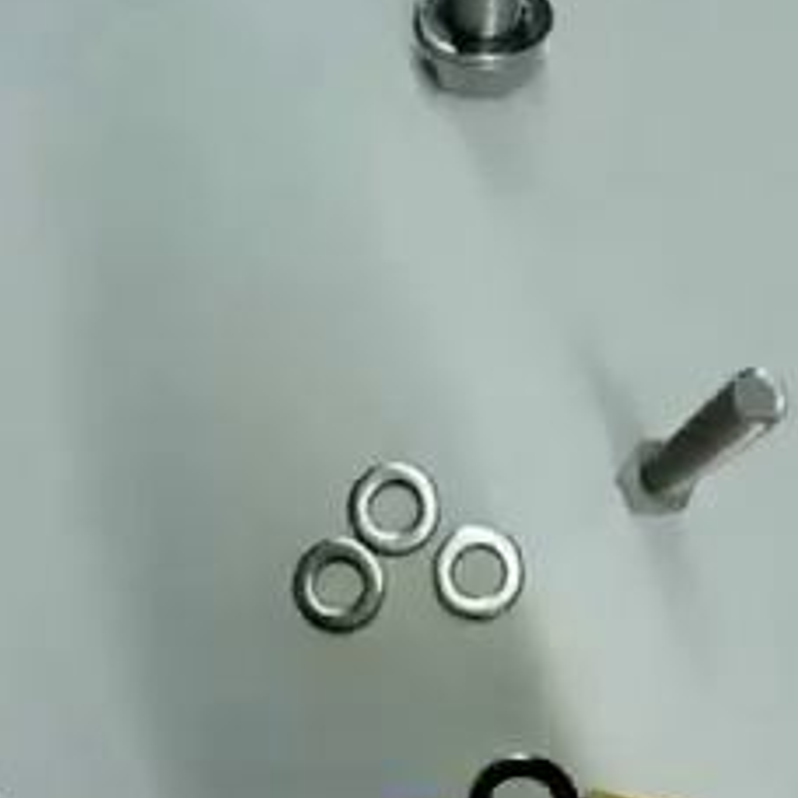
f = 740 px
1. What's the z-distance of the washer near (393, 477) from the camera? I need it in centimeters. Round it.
16
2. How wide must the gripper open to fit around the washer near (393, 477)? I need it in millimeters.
20
